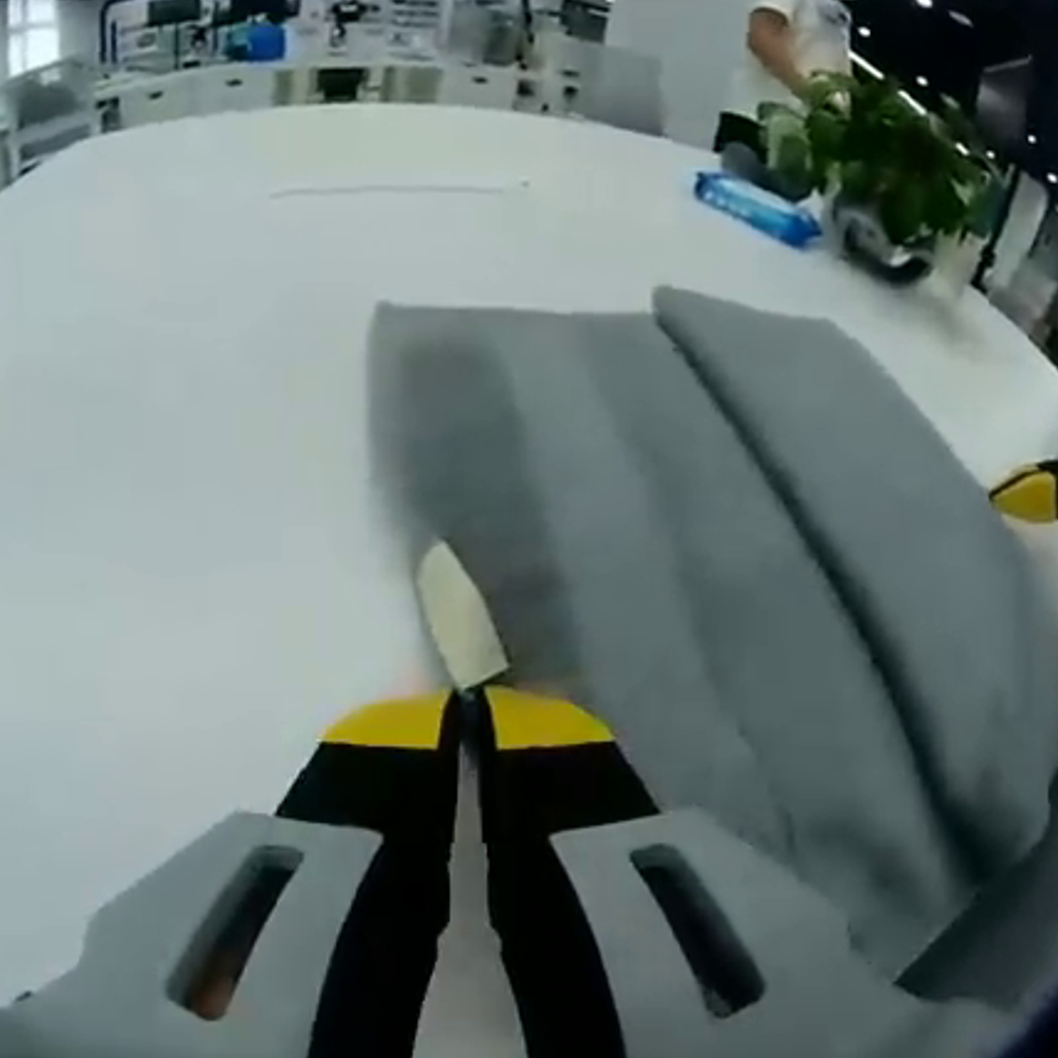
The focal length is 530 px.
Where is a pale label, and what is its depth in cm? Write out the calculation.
Pixel: (463, 619)
Opposite edges: (427, 626), (486, 601)
Span in pixels = sqrt((486 - 427)**2 + (626 - 601)**2) = 64 px
Real span ~ 1.8 cm
Depth = focal length * real span / span in pixels = 530 * 1.8 / 64 = 14.9 cm
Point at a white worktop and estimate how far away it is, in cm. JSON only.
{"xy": [65, 438], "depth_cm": 17.8}
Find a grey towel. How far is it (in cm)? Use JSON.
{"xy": [732, 525], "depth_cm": 18.4}
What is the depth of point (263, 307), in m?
0.254
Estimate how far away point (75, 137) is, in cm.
152.6
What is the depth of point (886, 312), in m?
0.429
